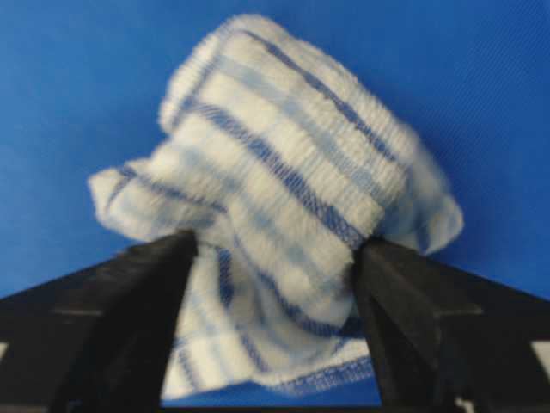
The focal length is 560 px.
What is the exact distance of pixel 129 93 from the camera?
15.6 centimetres

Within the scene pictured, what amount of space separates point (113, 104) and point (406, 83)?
0.083 m

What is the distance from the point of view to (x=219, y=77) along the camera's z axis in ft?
0.493

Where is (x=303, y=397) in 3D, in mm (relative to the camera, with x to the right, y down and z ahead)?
(11, 64, 197)

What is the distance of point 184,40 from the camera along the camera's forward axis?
5.98 inches

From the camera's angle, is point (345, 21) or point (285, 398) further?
point (285, 398)

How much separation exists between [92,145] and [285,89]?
59 millimetres

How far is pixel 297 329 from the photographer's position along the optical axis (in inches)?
6.21

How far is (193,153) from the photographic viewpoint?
154 millimetres

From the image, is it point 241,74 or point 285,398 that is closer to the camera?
point 241,74

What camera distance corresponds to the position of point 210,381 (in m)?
0.170

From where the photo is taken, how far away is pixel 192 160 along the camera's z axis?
154 mm

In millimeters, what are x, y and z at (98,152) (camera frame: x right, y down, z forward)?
(-50, -18, 162)

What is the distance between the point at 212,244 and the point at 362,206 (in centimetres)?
4.5

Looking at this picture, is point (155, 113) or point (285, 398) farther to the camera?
point (285, 398)

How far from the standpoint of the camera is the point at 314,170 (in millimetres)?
148

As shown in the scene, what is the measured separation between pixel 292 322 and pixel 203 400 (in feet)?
0.186

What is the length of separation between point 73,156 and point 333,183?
7.6 cm

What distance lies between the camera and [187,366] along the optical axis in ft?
0.572

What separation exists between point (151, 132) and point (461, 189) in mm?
93

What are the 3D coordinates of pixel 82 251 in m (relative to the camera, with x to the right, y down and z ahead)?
(-0.058, 0.011, 0.172)
